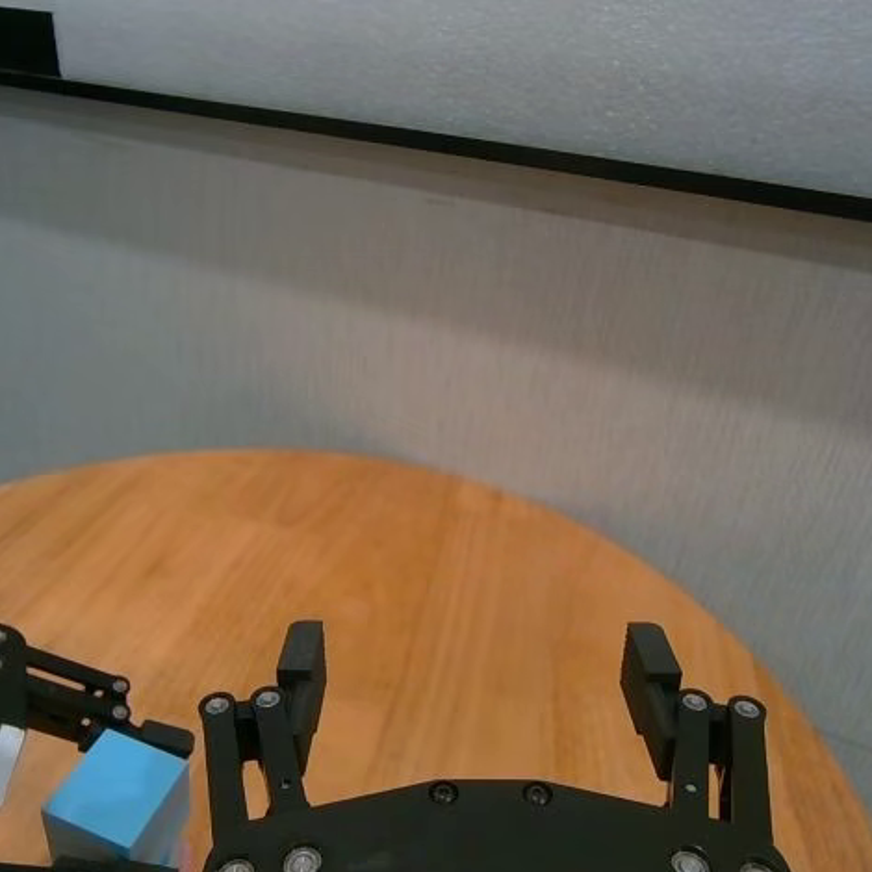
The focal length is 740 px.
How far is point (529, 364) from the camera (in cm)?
51.3
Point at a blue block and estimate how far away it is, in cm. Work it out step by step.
Pixel: (123, 802)
Edges: (57, 793), (188, 800)
Span in pixels = sqrt((188 - 57)^2 + (800 - 793)^2) = 131 px
Physical span: about 3.8 cm
Distance from the camera = focal length * physical span / span in pixels = 740 * 3.8 / 131 = 21.5 cm
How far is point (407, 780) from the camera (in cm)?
33.2
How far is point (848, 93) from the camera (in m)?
0.356
